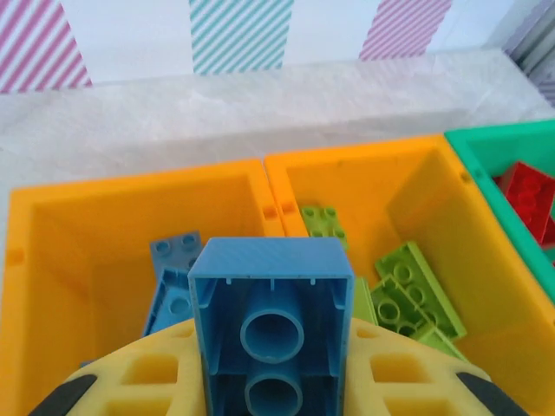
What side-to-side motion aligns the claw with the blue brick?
Left 0.001 metres.

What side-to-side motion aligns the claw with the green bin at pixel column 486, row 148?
Right 0.144 metres.

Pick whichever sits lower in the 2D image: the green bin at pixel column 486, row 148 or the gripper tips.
The gripper tips.

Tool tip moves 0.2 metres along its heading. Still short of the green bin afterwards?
No.

